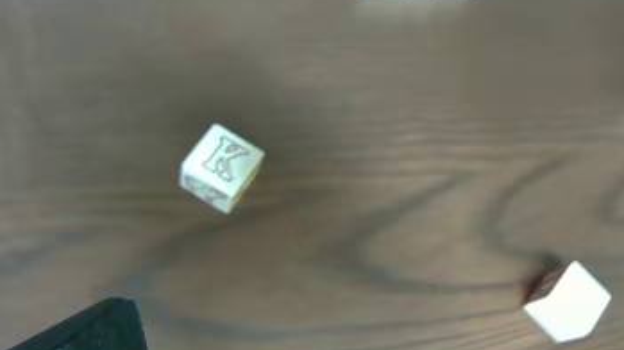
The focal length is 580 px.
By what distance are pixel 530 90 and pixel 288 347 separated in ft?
0.805

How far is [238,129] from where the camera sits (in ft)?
1.139

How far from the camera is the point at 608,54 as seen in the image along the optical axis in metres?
0.437

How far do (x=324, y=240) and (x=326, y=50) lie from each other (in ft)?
0.417

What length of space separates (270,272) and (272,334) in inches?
1.25

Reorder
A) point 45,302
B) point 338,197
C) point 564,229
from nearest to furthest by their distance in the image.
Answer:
point 45,302, point 338,197, point 564,229

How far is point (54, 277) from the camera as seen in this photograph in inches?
11.82

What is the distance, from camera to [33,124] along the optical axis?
32.4cm

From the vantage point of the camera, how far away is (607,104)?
416mm

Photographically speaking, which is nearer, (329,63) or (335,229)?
(335,229)

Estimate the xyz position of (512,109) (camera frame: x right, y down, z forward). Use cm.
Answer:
(14.2, -4.6, 39.4)

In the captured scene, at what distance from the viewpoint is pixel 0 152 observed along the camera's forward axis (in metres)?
0.316

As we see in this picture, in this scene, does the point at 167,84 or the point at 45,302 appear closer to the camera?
the point at 45,302

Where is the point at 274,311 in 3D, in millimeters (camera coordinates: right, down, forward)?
(-18, 70, 313)

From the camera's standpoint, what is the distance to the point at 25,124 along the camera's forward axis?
12.75 inches

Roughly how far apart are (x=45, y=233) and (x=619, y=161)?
36.5 centimetres

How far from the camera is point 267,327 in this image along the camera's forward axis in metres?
0.310

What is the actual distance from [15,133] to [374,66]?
20.8 cm

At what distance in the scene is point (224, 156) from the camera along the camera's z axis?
1.002ft

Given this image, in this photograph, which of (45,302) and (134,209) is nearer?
(45,302)

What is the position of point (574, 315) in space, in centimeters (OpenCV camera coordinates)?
(14.8, 8.0, 31.5)

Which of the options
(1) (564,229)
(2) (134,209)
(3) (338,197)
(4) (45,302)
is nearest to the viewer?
(4) (45,302)

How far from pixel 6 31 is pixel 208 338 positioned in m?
0.201
